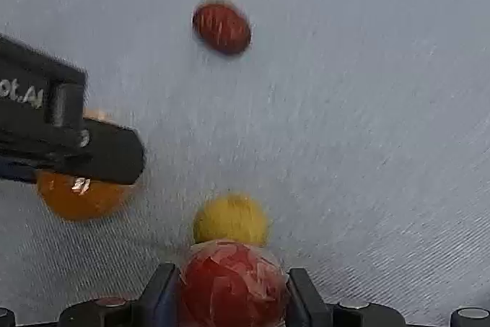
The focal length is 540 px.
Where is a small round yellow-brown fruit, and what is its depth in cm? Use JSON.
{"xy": [232, 217], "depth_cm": 19.3}
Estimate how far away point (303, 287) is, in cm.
12.3
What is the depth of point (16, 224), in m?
0.220
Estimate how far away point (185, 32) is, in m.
0.276
